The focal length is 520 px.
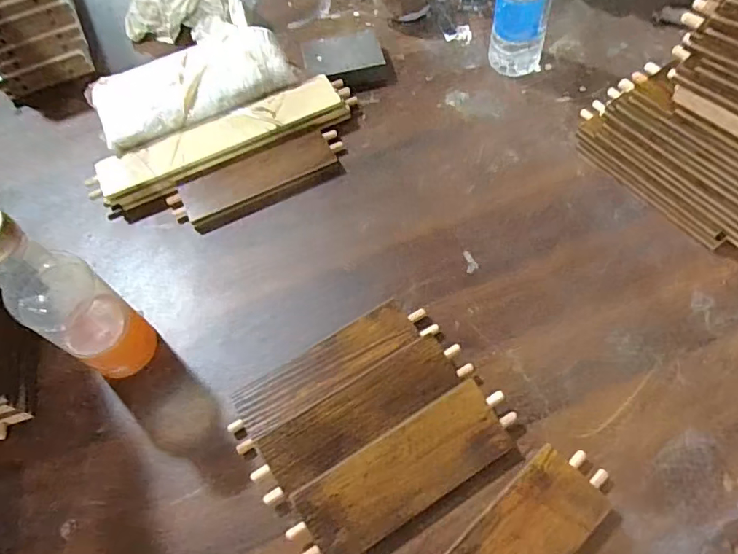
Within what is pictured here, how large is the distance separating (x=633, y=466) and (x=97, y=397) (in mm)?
481

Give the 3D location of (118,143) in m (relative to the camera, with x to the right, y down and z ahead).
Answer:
(-0.275, -0.147, 0.569)

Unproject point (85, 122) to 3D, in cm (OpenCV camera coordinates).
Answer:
(-35.5, -19.4, 65.0)

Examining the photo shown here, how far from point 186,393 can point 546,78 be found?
547mm

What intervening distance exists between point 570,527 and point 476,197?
1.073 feet

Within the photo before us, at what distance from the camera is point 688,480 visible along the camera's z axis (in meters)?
0.42

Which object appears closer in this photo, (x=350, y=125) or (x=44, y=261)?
(x=44, y=261)

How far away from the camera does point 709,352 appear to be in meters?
0.47

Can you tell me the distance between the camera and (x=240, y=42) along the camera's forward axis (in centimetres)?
60.5

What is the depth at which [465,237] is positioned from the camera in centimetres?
53.7

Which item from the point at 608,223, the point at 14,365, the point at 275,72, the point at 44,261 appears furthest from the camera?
the point at 275,72

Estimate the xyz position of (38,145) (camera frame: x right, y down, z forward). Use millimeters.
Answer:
(-405, -161, 635)

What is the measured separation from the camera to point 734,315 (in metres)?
0.48

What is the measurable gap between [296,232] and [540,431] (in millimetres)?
303

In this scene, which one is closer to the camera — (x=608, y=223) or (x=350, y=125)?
(x=608, y=223)

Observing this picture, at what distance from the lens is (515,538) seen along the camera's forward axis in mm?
392

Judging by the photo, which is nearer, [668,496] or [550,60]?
[668,496]

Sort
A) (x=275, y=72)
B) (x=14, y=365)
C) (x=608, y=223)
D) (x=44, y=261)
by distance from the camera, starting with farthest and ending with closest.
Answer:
1. (x=275, y=72)
2. (x=608, y=223)
3. (x=14, y=365)
4. (x=44, y=261)

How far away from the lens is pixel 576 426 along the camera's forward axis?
44.6 centimetres

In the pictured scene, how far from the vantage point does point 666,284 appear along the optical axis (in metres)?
0.50

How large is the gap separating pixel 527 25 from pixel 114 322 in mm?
531

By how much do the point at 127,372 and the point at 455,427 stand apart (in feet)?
0.97

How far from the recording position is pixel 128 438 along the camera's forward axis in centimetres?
46.8
